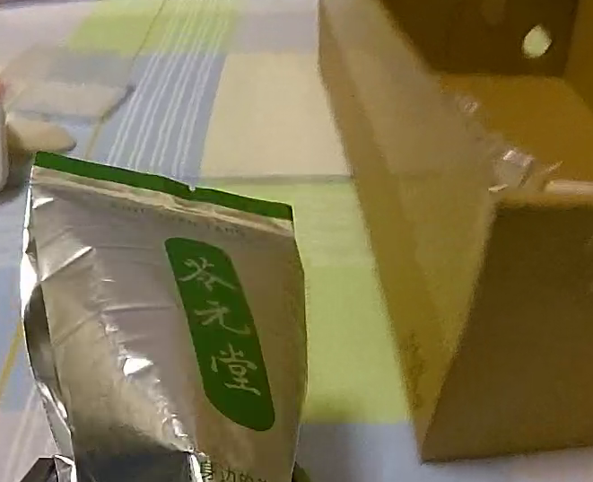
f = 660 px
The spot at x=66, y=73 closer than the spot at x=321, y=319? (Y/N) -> N
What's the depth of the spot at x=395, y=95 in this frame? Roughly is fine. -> In camera coordinates, the spot at x=395, y=95 has a depth of 11 inches.
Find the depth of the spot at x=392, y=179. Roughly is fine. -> Relative to the camera, the spot at x=392, y=179 sits at a depth of 11 inches.
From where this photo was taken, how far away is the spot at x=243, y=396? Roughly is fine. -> The z-distance from the camera to the spot at x=243, y=396 is 5 inches.
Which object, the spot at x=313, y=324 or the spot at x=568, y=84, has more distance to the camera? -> Of the spot at x=313, y=324 and the spot at x=568, y=84, the one farther from the camera is the spot at x=568, y=84.
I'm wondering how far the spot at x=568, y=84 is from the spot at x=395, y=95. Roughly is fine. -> The distance separating the spot at x=395, y=95 and the spot at x=568, y=84 is roughly 12 inches.
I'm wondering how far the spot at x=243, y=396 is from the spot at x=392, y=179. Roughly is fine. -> The Euclidean distance from the spot at x=392, y=179 to the spot at x=243, y=396 measures 7 inches.
